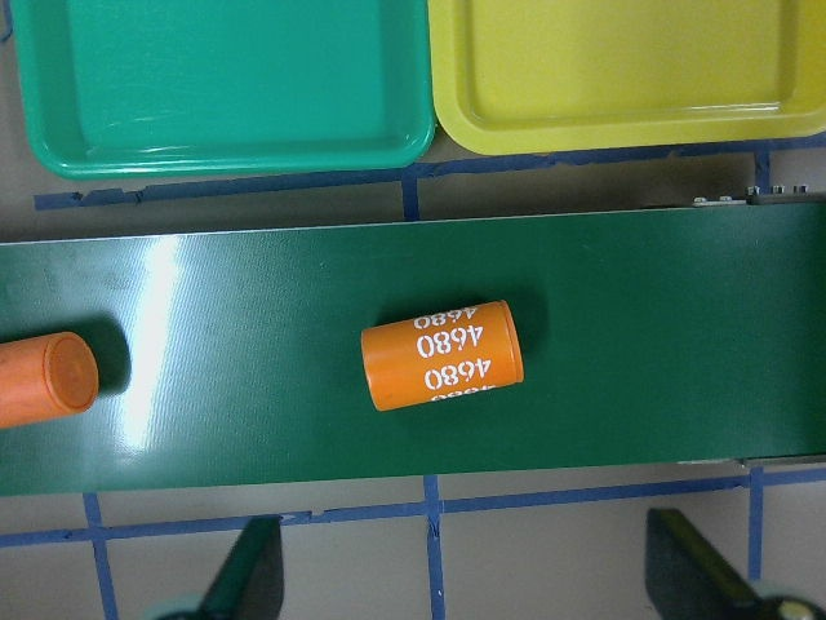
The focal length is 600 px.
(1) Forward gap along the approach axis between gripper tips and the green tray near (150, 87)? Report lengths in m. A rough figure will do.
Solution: About 0.24 m
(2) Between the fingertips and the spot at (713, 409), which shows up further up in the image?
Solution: The spot at (713, 409)
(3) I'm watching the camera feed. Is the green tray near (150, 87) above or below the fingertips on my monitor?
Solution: Above
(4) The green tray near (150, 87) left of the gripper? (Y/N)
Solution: Y
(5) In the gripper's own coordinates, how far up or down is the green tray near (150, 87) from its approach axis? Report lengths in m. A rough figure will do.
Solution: Up: 0.18 m
